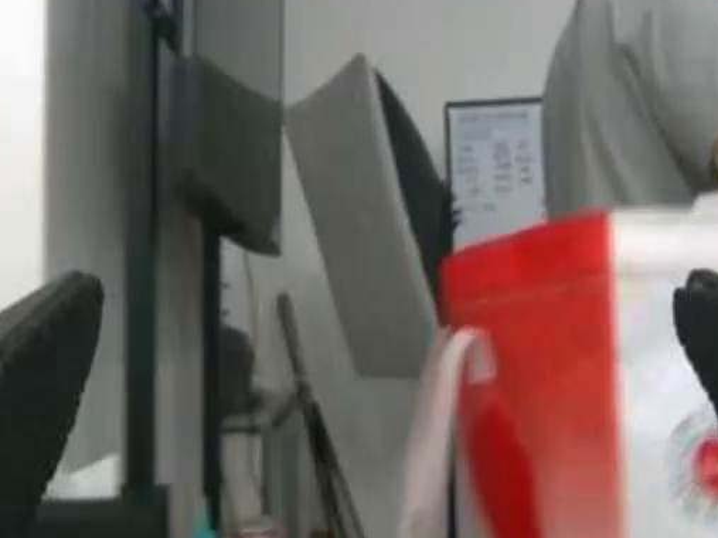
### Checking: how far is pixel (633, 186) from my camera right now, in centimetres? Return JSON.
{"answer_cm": 110.0}

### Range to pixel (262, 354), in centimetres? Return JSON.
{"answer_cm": 304.3}

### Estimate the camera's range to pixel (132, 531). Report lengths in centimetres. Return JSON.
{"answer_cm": 78.6}

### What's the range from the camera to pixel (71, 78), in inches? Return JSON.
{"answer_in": 39.7}

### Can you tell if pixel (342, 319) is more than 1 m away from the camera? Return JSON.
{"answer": true}

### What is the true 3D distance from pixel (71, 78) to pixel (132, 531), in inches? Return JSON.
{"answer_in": 20.5}

